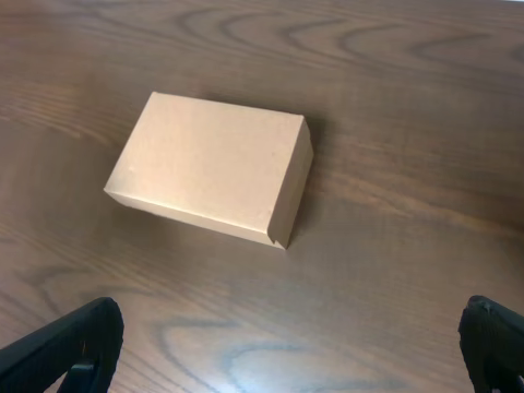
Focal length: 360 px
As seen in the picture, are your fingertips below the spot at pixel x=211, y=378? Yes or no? No
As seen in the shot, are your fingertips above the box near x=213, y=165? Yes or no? No
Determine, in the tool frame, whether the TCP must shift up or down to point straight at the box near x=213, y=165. Down
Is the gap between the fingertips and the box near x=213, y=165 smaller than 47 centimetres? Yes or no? Yes
